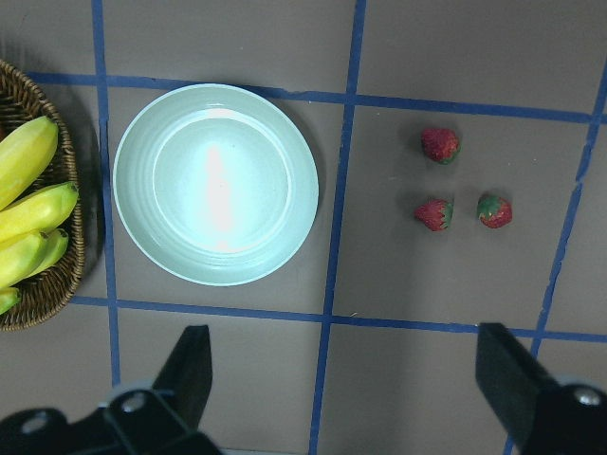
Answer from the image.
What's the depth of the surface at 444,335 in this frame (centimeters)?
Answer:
49.5 centimeters
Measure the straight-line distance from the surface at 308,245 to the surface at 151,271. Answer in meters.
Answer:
0.171 meters
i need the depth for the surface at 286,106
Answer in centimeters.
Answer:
42.4 centimeters
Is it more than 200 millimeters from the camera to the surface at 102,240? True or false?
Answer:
true
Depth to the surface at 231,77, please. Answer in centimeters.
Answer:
41.7 centimeters
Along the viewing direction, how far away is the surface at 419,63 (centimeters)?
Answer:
41.2 centimeters
